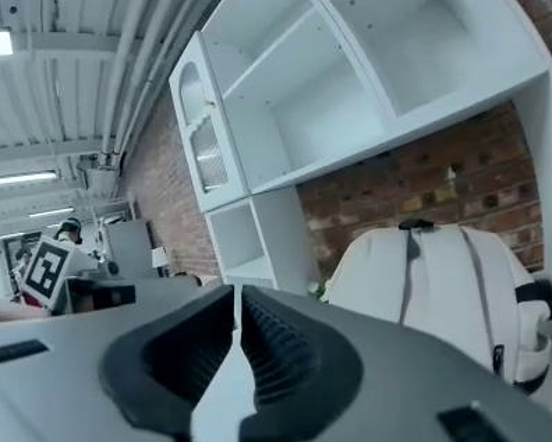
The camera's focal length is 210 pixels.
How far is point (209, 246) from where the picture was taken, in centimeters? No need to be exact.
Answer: around 150 centimeters
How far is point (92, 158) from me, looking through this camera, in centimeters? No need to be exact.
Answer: around 265 centimeters
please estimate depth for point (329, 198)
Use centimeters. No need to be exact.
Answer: around 79 centimeters
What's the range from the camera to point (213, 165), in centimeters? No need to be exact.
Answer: around 68 centimeters
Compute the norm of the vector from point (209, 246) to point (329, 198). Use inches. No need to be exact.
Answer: around 40 inches
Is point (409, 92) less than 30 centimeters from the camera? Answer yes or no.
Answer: no
